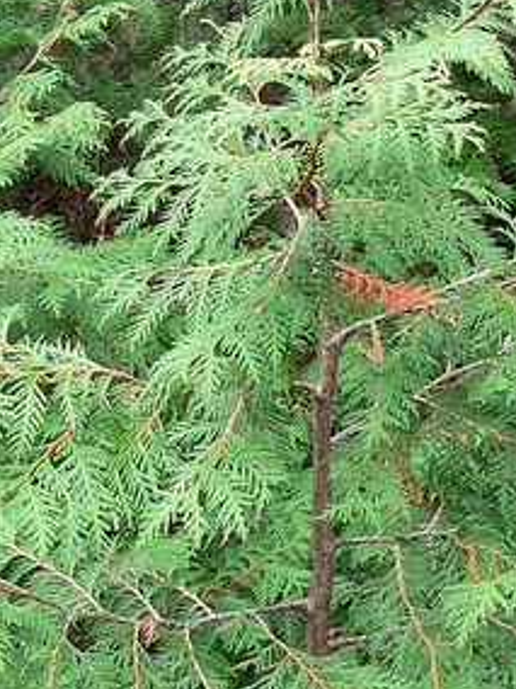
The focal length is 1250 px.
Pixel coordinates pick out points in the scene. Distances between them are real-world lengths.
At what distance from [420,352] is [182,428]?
444 millimetres

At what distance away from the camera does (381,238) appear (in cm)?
208

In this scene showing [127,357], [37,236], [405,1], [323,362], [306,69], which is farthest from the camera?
[405,1]

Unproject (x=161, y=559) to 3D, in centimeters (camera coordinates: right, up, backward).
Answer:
(-20, -43, -263)

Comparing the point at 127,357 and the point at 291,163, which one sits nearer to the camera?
the point at 291,163

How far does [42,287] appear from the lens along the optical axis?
332cm

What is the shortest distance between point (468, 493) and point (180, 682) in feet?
2.14

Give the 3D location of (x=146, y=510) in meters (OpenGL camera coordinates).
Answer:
(-0.18, -0.27, -2.11)

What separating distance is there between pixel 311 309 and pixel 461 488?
2.02ft

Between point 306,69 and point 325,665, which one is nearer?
point 306,69

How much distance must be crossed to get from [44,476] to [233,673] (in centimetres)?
64

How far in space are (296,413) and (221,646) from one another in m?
0.54

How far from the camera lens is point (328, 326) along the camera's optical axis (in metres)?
2.18

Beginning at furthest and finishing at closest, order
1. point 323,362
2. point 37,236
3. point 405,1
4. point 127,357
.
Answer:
point 405,1 → point 37,236 → point 127,357 → point 323,362

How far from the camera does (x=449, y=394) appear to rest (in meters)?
2.39

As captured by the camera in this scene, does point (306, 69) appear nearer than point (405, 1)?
Yes

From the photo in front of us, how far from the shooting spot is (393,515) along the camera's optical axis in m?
2.39

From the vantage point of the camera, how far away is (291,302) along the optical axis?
204 centimetres

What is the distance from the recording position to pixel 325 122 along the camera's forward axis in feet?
6.14

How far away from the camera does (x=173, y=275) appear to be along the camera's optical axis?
7.05 feet

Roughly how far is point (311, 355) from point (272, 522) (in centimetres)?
58

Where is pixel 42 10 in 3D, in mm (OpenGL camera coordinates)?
(-715, 1100, -4094)

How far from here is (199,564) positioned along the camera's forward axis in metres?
3.03
